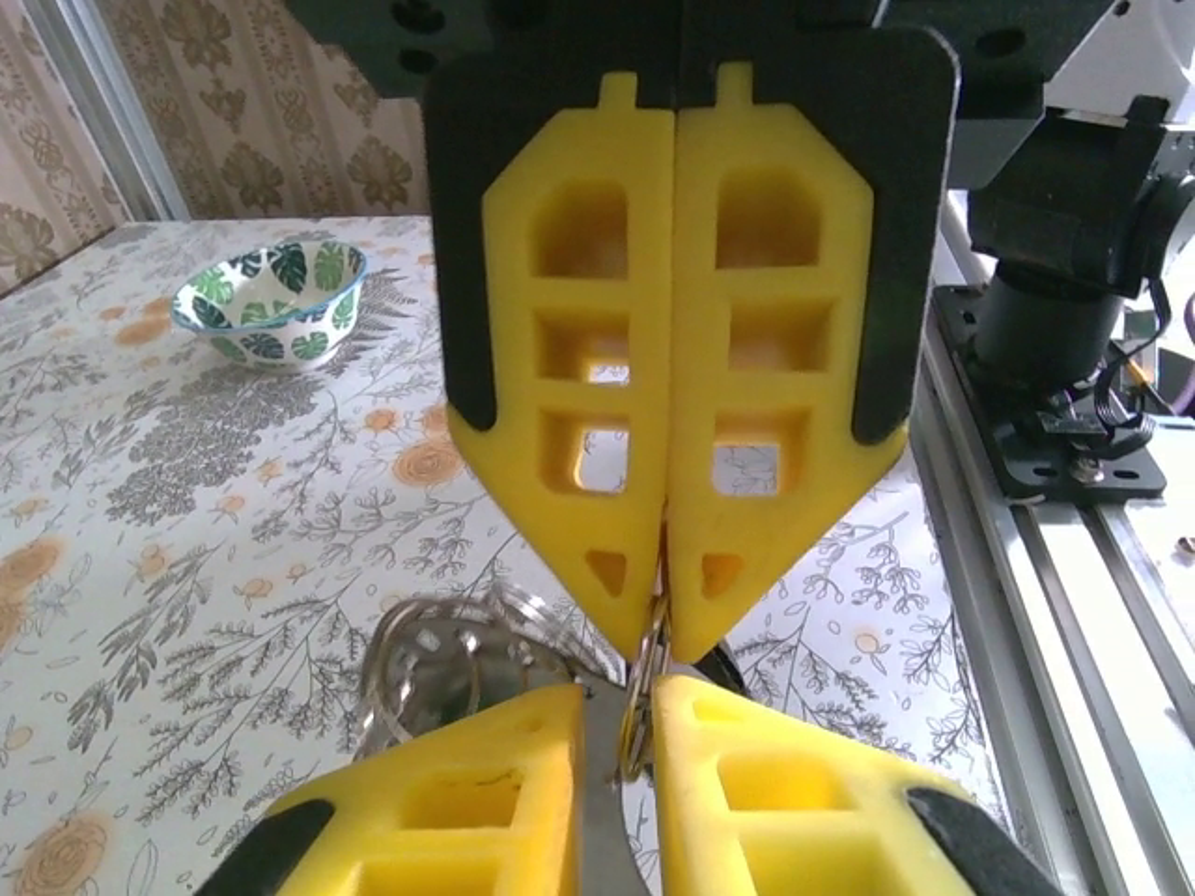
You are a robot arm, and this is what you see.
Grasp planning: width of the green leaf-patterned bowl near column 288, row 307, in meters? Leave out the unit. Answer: 0.114
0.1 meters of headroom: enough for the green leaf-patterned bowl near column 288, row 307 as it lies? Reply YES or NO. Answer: YES
